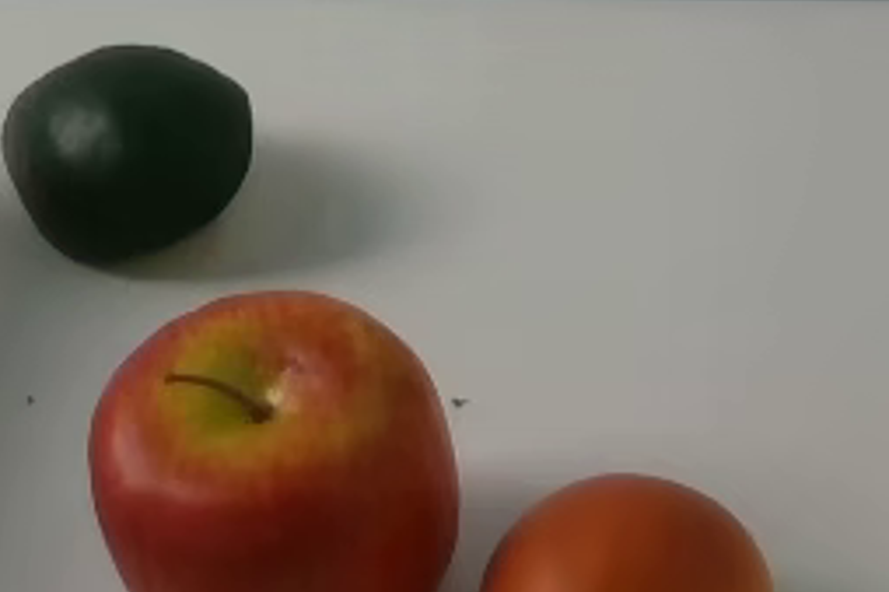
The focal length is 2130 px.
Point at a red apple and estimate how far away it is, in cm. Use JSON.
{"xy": [274, 467], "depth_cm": 44.2}
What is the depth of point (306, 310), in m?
0.47
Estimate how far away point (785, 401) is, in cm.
53.5
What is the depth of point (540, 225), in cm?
58.1
